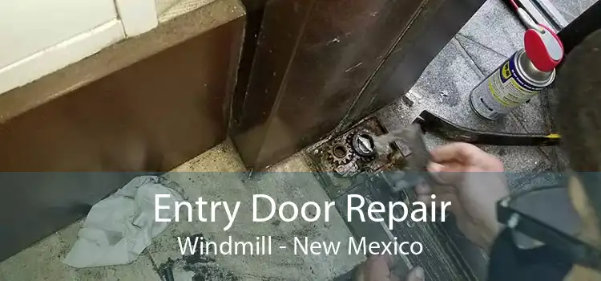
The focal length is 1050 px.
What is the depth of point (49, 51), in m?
1.205
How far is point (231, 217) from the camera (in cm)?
168.0
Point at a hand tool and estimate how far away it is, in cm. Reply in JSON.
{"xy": [481, 136], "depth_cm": 173.6}
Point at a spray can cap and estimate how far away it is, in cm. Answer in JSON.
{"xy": [543, 48], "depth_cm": 159.3}
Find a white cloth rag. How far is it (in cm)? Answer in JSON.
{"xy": [122, 224], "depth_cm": 162.0}
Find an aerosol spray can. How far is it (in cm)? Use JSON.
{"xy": [519, 75], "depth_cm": 162.5}
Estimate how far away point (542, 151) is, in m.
1.767
